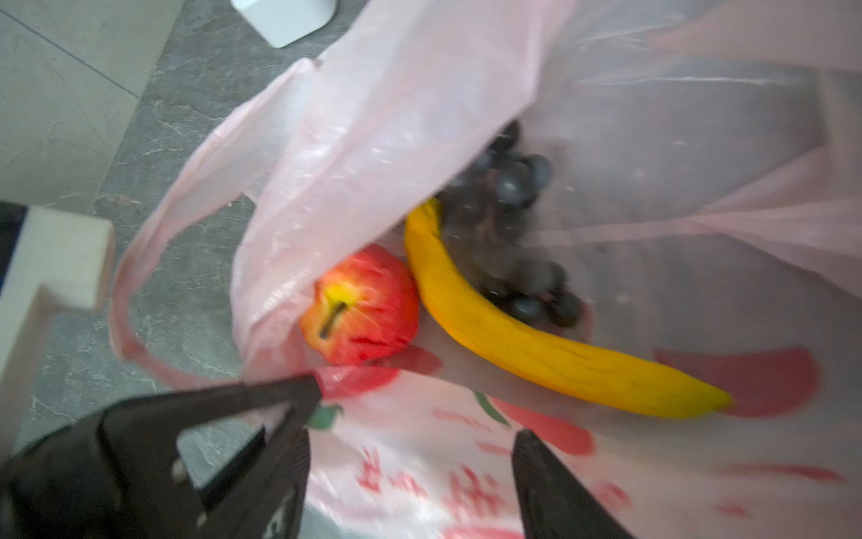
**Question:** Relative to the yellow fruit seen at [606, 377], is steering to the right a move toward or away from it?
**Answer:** toward

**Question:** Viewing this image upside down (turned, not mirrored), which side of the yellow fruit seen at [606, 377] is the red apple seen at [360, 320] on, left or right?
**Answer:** right

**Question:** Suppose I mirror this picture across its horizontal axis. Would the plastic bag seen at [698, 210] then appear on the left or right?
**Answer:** right

